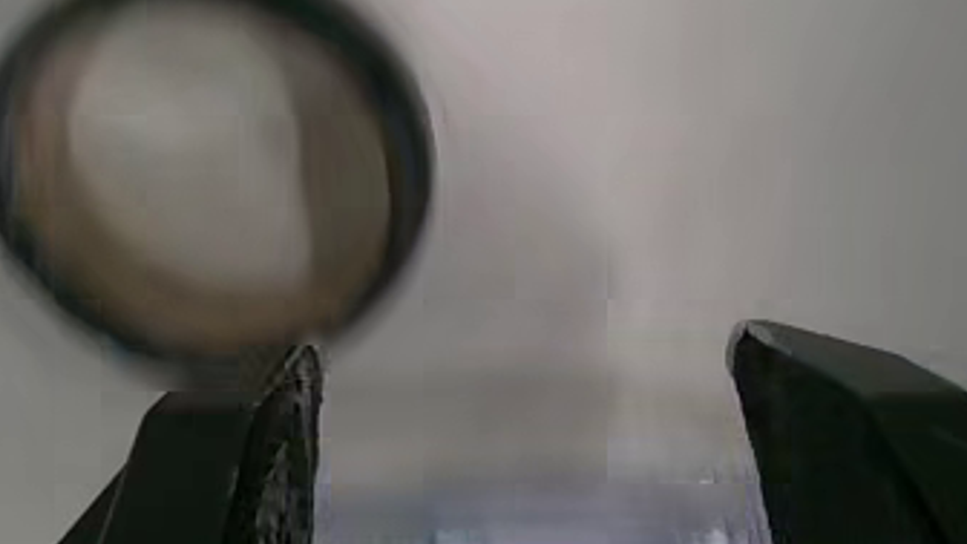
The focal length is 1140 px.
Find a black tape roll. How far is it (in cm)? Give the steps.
Location: (15, 125)
Edge pixels: (52, 3), (363, 314)
Apparent size = √((363 - 52)² + (314 - 3)²) = 440 px
Actual size ≈ 3.9 cm
Depth = focal length · actual size / apparent size = 1140 · 3.9 / 440 = 10.1 cm
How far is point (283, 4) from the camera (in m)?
0.097
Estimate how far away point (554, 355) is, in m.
0.109
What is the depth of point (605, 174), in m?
0.102
